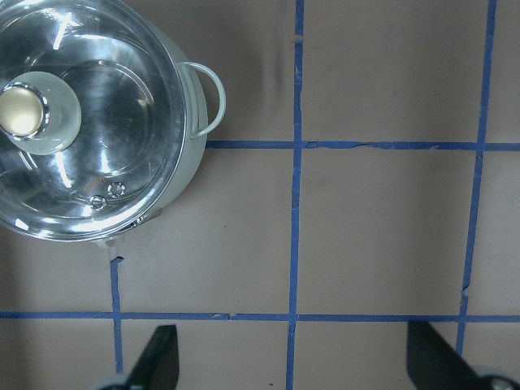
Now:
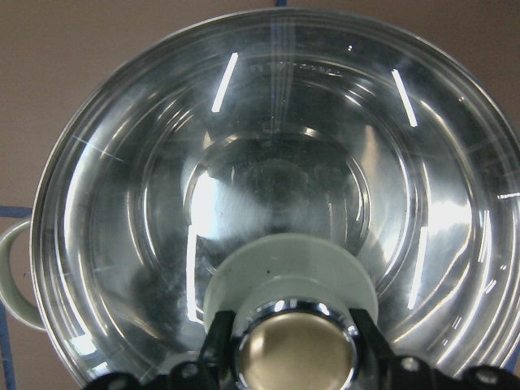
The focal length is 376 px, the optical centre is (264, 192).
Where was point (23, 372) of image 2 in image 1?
out of view
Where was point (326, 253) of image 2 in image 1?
[58, 85]
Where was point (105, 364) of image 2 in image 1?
out of view
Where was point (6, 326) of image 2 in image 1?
out of view
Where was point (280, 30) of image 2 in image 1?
out of view
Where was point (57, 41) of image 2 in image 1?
out of view
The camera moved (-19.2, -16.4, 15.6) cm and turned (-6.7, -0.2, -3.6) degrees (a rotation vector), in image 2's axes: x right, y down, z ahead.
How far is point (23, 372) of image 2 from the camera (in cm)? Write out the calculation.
Match in image 1: out of view, so can't triangulate
Depth by eye ≈ 36.1 cm
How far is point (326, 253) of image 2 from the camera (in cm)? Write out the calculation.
Match in image 1: (58, 85)
Lens distortion: small
With the camera's turn undone = (58, 85) rotated by (6.7, 0.2, 3.6) degrees = (60, 22)
Disparity in x = 60 − 326 = -266 px
Pixels from centre = 60 − 264 = -204 px
Depth = (focal length × move right − pixels from centre × move ahead) ÷ disparity = (376 × (-19.2) − (-204) × 15.6) ÷ (-266) = (-7219.2 − (-3182.4)) ÷ (-266) = -4036.8 ÷ (-266) = 15.2 cm
